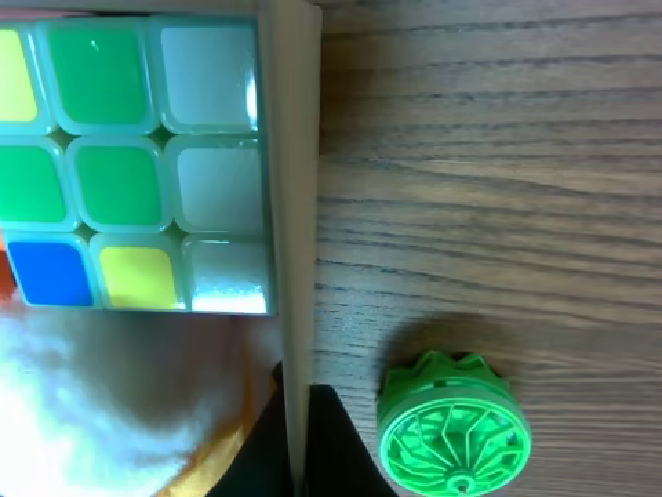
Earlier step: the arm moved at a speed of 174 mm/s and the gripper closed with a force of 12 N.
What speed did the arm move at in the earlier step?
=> The arm moved at 174 mm/s.
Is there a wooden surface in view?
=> Yes, there is.
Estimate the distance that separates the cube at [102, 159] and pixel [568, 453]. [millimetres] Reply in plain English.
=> That's roughly 202 mm.
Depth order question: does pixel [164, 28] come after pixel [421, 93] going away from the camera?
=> no
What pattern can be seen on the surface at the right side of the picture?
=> It has dark wood grain lines running roughly from side to side.
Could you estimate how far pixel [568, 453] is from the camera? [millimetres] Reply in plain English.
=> I'd estimate 187 mm.
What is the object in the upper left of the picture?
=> A puzzle cube with colored squares
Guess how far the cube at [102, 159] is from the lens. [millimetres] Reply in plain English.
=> It's about 78 mm away.
